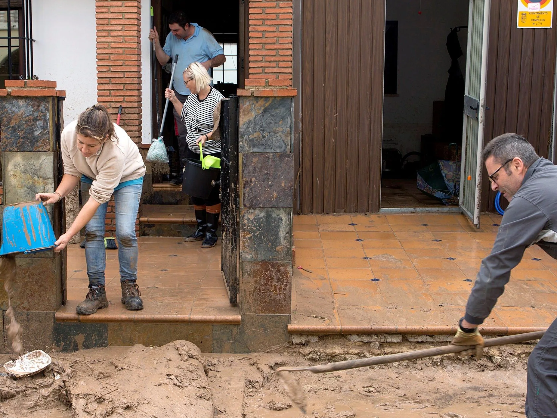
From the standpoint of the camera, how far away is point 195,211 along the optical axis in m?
8.27

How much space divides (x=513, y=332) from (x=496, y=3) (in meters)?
4.84

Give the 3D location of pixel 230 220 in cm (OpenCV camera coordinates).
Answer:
(-36, 9, 606)

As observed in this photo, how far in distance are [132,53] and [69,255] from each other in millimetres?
2166

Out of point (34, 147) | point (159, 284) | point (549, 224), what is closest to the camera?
point (549, 224)

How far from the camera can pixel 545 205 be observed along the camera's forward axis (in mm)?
3759

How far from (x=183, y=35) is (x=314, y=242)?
2569mm

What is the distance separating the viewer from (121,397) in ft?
15.0

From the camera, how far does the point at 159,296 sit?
611 centimetres

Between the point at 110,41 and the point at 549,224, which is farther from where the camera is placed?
the point at 110,41

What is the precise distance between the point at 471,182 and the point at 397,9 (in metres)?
5.24

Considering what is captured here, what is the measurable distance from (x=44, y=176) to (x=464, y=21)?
9490mm

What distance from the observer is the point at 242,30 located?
34.2 feet

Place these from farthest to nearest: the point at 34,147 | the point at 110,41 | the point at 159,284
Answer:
1. the point at 110,41
2. the point at 159,284
3. the point at 34,147

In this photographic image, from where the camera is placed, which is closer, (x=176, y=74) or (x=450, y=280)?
(x=450, y=280)

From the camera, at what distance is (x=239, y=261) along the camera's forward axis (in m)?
5.61

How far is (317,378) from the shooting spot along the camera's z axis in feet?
17.7

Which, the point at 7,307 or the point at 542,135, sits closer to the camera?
the point at 7,307

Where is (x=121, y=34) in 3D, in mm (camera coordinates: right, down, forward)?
(-1563, -1738, 8262)

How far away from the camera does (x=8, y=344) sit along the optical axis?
18.7 feet

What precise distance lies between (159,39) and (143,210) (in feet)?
6.54

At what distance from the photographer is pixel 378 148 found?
9429mm

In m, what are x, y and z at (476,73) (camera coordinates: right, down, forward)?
(2.06, -1.42, 8.78)
